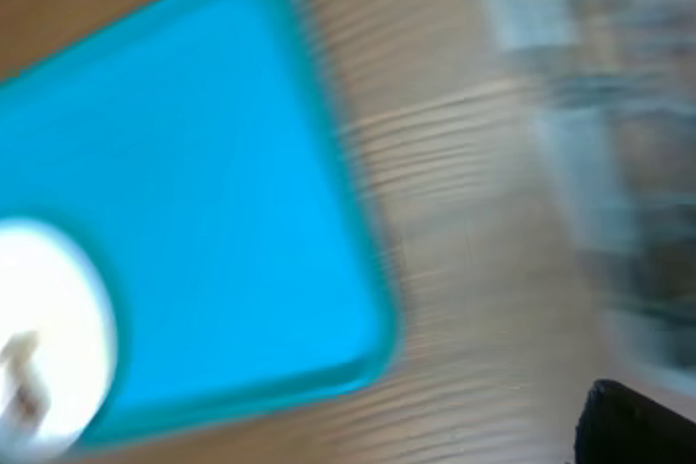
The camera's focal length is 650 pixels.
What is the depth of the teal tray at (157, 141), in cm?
50.6
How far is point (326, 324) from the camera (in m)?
0.45
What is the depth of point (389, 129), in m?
0.42
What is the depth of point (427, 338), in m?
0.42
